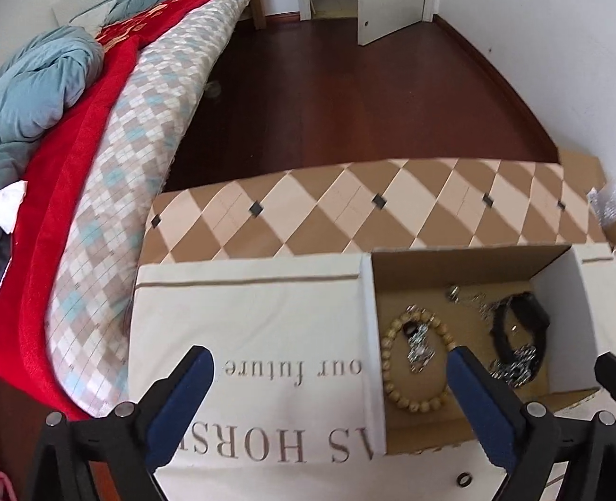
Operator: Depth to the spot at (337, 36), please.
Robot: 136.5 centimeters.
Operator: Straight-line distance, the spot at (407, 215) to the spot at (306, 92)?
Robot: 105.0 centimeters.
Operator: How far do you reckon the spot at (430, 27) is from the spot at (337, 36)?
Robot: 72.5 centimeters.
